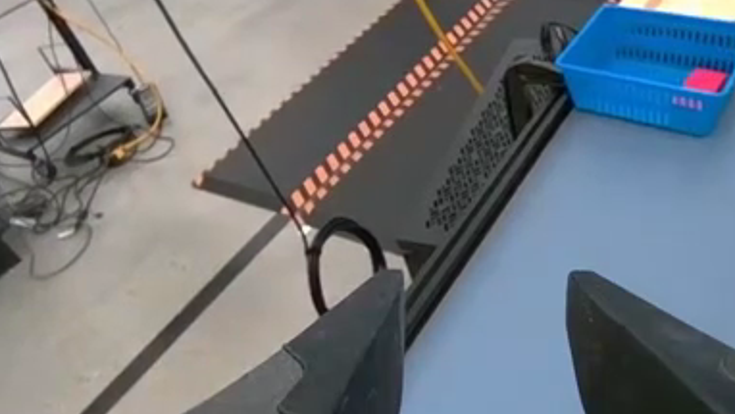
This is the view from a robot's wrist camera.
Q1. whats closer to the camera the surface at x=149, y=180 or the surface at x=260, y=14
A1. The surface at x=149, y=180.

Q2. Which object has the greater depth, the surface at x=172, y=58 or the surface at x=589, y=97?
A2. The surface at x=172, y=58.

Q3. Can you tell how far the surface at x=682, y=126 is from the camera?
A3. 0.52 m.

